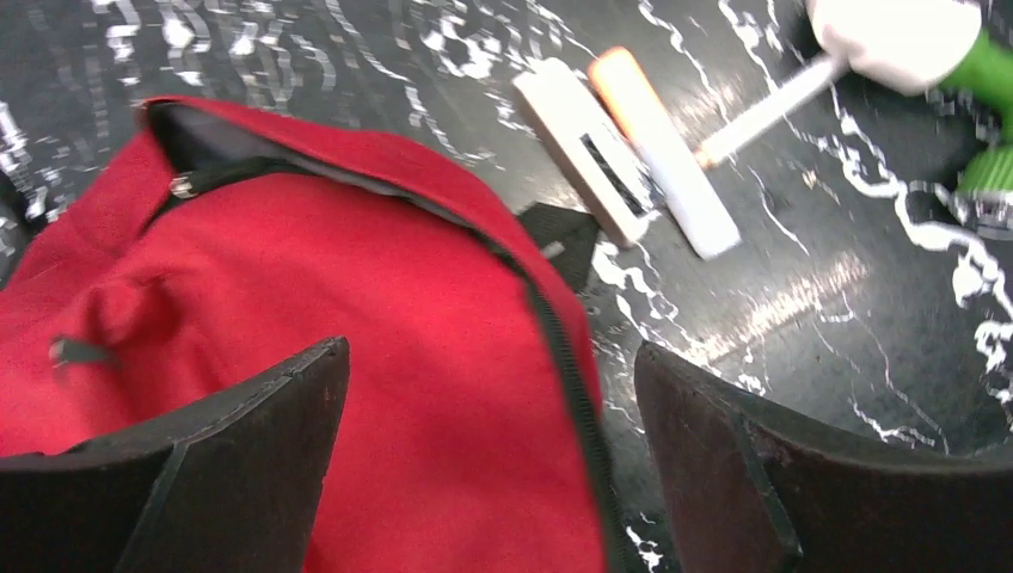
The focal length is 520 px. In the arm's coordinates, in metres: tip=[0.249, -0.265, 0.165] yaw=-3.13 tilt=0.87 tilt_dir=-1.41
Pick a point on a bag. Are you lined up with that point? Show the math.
Bag: at (269, 233)
Spot straight below the gripper: (508, 339)
Offset right in the image ~ -0.115 m
Offset up in the image ~ 0.043 m
Image right, in the arm's axes = (cos(yaw), sin(yaw)) = (cos(-3.13), sin(-3.13)) = (-1.000, -0.012)
Image up, in the arm's axes = (-sin(yaw), cos(yaw)) = (0.012, -1.000)
Move = offset right * image right + offset up * image up = -0.115 * (-1.000, -0.012) + 0.043 * (0.012, -1.000) = (0.116, -0.042) m
New position = tip + move = (0.249, -0.265) + (0.116, -0.042) = (0.365, -0.307) m
Distance to move = sqrt(0.116**2 + (-0.042)**2) = 0.123 m
Lined up (within 0.02 m)? 0.123 >= 0.02, so no
